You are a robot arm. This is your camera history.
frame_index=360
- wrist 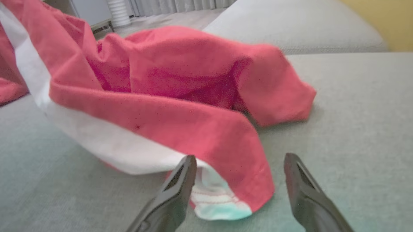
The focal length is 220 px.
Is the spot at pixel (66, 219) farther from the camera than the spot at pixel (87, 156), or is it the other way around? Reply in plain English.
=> The spot at pixel (87, 156) is farther.
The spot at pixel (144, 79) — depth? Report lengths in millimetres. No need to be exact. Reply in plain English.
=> It's roughly 177 mm from the lens.
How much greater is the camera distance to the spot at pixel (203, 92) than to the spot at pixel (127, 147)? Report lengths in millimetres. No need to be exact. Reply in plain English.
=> My estimate is 44 mm.
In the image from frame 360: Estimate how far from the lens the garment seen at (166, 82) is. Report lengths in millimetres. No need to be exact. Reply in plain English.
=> Its depth is about 180 mm.
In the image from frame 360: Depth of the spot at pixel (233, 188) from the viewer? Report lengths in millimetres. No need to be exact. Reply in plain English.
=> Roughly 141 mm.
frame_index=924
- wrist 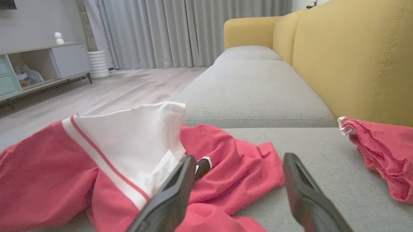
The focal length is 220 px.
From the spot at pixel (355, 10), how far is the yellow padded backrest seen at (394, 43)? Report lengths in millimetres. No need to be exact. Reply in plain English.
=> 220 mm or so.
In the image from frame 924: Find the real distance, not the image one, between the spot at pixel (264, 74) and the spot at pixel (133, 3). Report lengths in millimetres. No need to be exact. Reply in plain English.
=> About 3355 mm, straight-line.
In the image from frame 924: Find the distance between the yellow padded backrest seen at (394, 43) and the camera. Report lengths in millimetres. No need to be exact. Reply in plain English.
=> It's about 456 mm away.
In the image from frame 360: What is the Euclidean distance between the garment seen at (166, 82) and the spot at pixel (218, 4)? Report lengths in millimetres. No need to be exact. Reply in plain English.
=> roughly 3721 mm
